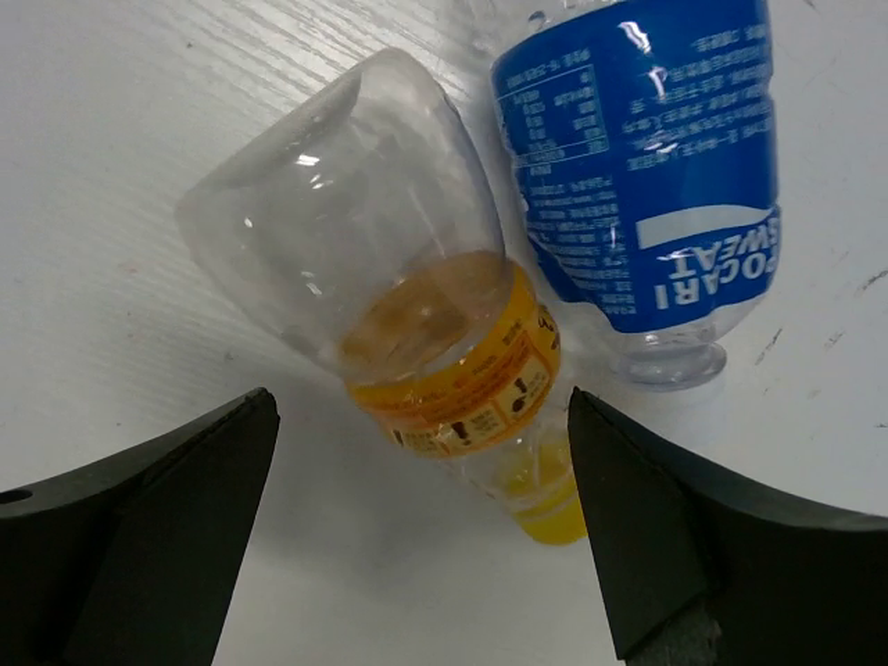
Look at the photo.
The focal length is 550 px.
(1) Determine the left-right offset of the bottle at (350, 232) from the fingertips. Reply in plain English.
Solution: Relative to the jaws, the side-to-side position of the bottle at (350, 232) is 0.8 in left.
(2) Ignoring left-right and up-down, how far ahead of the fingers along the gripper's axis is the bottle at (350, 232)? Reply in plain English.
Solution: Only counting the approach direction, the bottle at (350, 232) is forward of the fingertip plane by 1.6 in.
